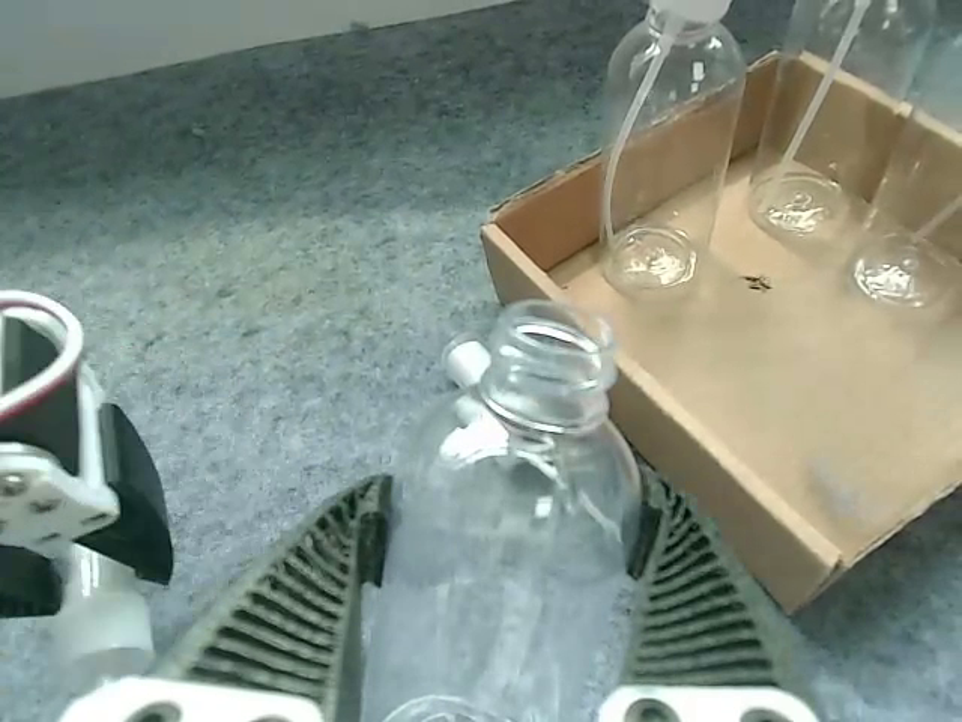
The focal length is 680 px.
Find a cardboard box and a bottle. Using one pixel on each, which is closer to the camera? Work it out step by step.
Cardboard box: pixel (800, 405), depth ≈ 23.0 cm
Bottle: pixel (677, 66), depth ≈ 19.4 cm
Compare the depths: 19.4 < 23.0
Closer: bottle
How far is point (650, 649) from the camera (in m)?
0.088
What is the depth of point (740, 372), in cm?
23.9
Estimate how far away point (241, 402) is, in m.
0.258
